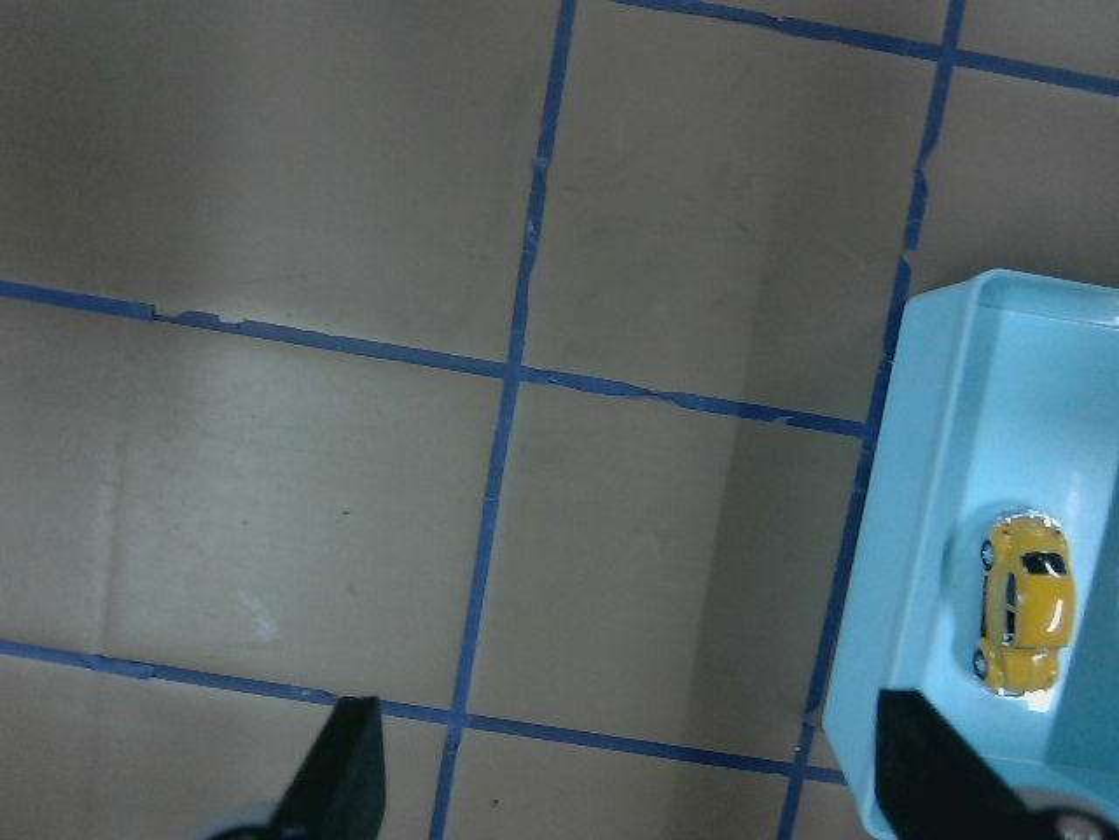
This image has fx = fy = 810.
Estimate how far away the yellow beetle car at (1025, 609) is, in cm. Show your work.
True size ≈ 11.7 cm
Opposite edges: (1019, 693), (1033, 512)
Size in the image = √((1033 - 1019)² + (693 - 512)²) = 182 px
Depth = focal length · true size / size in the image = 810 · 11.7 / 182 = 52.1 cm
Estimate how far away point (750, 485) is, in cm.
53.5
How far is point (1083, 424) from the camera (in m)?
0.529
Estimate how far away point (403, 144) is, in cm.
50.7
